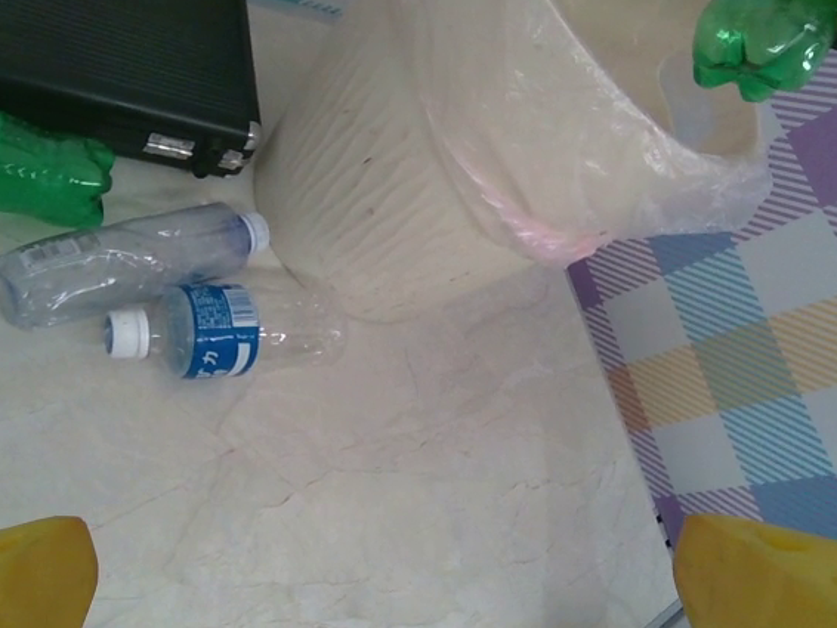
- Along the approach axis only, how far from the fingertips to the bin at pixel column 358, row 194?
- 32.2 centimetres
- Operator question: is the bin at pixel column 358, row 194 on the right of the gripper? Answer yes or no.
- No
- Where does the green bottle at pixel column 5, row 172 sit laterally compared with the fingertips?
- 21.9 centimetres left
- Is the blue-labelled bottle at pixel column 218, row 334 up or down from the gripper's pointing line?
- Down
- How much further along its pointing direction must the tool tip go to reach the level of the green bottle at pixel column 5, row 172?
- 27.5 centimetres
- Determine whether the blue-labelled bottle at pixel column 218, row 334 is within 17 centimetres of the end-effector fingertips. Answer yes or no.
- No
